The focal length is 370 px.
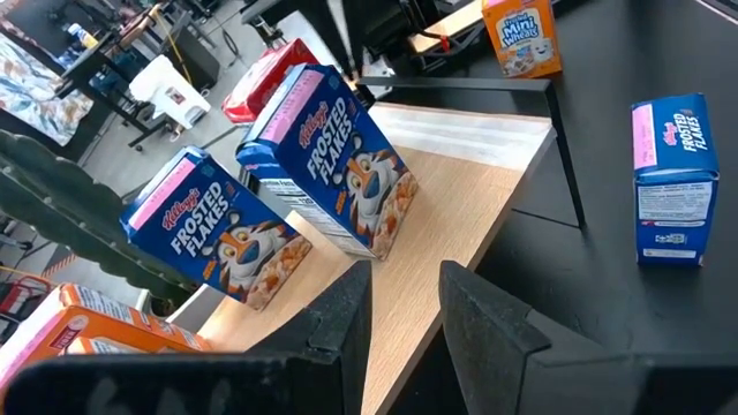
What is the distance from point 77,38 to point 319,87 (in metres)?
4.277

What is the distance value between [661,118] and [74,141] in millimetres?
5648

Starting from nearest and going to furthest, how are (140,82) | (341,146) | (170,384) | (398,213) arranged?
(170,384)
(341,146)
(398,213)
(140,82)

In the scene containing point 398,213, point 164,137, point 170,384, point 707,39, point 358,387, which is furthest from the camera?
point 164,137

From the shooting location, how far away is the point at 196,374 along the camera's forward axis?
0.036m

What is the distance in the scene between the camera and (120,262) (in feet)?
1.186

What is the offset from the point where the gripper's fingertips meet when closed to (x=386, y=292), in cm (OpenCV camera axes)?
(0.0, 3.7, 14.6)

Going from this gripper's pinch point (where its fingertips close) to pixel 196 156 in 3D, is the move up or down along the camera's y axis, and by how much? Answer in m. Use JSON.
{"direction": "up", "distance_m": 0.055}

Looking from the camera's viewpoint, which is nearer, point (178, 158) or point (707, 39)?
point (178, 158)

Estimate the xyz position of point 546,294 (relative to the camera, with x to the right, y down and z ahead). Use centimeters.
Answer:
(16.0, 7.7, 34.2)

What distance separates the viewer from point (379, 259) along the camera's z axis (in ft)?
0.904

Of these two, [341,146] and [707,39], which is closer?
[341,146]

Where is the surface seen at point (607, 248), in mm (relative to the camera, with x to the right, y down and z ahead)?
(213, 34, 337)

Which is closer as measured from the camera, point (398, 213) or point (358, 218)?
point (358, 218)

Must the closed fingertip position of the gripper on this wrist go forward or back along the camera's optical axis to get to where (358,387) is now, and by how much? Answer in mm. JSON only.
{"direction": "back", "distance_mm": 31}

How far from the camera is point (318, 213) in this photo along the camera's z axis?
23.8 centimetres

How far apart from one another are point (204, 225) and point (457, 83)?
216 mm

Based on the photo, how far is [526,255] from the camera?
0.372m

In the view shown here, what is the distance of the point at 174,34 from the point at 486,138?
4076 mm

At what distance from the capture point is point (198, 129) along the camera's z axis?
340.9cm

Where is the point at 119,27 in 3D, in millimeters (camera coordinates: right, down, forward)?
(-2328, -1693, 3399)

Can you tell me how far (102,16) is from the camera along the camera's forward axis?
3.327 meters

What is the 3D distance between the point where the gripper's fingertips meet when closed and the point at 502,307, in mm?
38

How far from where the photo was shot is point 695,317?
277mm

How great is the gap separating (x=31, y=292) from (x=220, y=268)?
375.9 cm

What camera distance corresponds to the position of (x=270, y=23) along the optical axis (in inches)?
40.04

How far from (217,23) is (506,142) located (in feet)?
17.257
